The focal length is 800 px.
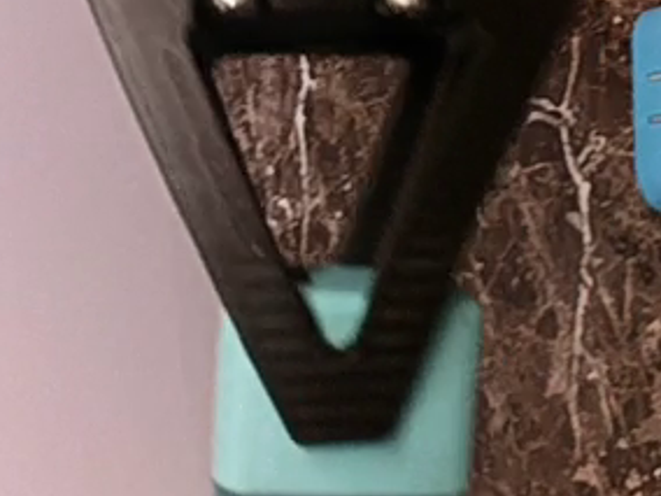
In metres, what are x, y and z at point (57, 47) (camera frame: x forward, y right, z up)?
(0.698, -0.257, 0.178)

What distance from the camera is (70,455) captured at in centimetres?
61.7

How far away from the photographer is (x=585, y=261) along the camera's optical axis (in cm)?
40.6

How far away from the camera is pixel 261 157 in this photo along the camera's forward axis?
0.664m

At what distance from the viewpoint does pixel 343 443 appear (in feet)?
0.347

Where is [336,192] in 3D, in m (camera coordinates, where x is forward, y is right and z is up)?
(0.581, 0.004, 0.040)

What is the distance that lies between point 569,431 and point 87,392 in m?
0.401

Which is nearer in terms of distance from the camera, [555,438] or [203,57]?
[203,57]

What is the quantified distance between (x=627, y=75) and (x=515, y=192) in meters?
0.096

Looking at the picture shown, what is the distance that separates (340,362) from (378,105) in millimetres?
457

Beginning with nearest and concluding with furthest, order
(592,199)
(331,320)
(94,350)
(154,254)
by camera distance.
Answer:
(331,320) → (592,199) → (94,350) → (154,254)

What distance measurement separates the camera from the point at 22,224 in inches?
25.30

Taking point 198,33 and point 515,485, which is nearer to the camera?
point 198,33

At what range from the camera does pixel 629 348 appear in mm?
382

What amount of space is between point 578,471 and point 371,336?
13.53 inches

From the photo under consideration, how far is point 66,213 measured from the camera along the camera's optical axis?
0.669 metres

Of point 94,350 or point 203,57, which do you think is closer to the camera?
point 203,57

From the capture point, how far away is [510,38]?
0.293 feet

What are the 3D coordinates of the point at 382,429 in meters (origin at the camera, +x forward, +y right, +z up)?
(0.106, 0.007, -0.024)

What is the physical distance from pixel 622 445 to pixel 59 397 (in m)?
0.442

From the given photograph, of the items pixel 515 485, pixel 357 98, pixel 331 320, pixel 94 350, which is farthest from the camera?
pixel 94 350

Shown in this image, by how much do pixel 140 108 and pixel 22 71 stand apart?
0.652m

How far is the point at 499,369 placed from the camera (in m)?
0.451
